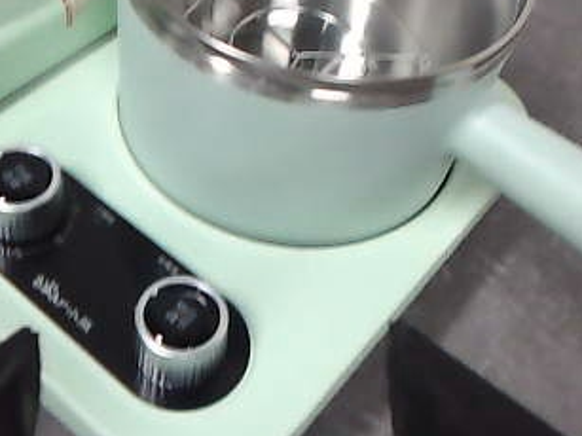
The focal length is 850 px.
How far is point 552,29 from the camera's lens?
1.796 feet

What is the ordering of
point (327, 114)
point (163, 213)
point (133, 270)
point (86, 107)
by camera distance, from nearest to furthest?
point (327, 114)
point (133, 270)
point (163, 213)
point (86, 107)

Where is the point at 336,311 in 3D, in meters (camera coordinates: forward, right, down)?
(0.332, 0.017, 0.036)

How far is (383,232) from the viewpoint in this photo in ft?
1.167

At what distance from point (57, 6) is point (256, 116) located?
0.132m

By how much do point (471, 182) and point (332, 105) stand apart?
0.121m

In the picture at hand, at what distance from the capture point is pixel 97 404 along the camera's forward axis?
0.961 feet

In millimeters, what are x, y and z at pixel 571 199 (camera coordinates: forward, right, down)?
(305, 96, -7)

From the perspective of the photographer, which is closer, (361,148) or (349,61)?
(361,148)

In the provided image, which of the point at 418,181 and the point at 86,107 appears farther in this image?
the point at 86,107

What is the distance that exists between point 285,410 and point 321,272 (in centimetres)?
6.1

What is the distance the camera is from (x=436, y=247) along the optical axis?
35.9cm

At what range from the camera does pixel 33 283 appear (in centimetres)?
31.5

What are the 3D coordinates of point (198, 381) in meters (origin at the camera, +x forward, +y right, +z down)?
(0.300, -0.032, 0.057)

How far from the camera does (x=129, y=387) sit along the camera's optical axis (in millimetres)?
297

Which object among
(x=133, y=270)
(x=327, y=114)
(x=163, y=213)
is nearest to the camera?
(x=327, y=114)

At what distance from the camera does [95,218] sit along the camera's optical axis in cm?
33.8

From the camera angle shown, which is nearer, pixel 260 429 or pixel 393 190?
pixel 260 429

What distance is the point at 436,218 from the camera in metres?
0.368

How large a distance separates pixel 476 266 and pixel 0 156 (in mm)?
231

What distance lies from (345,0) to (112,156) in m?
0.125

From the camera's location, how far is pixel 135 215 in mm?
344

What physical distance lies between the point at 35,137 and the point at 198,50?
112mm
